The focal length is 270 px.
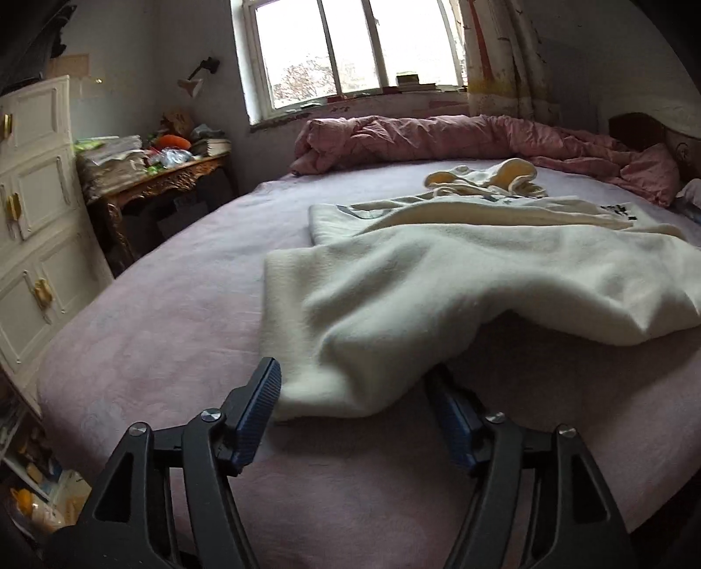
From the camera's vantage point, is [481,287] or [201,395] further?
[201,395]

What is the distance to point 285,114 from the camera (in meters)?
1.244

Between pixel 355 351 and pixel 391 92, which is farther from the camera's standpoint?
pixel 391 92

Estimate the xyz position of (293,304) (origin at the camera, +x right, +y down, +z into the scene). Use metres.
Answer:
(-0.033, 0.007, 0.160)

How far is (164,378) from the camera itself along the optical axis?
15.2 centimetres

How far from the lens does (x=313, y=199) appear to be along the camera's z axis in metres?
0.578

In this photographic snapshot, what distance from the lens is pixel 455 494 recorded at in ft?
0.259

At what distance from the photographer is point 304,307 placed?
0.156m

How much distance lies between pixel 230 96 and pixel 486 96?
1428 millimetres

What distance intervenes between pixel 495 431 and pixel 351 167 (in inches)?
43.93

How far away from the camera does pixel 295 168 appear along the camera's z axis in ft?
3.464

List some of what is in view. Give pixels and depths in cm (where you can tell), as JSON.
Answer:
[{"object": "hood", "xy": [482, 177], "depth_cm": 50.7}, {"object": "cluttered side table", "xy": [154, 184], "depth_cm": 85.1}, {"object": "rumpled pink quilt", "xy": [416, 136], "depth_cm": 94.8}, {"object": "white cabinet", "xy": [31, 197]}, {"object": "pink bed sheet", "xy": [154, 328], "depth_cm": 21.1}, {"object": "large cream hooded garment", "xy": [438, 272], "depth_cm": 12.7}]

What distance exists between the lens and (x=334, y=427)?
0.390 ft

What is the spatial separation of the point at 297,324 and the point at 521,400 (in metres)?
0.129

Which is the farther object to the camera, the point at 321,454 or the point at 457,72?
the point at 457,72

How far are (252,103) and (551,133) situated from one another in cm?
161.2

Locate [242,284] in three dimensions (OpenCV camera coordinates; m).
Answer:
(-0.107, -0.008, 0.256)

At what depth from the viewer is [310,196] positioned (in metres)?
0.624
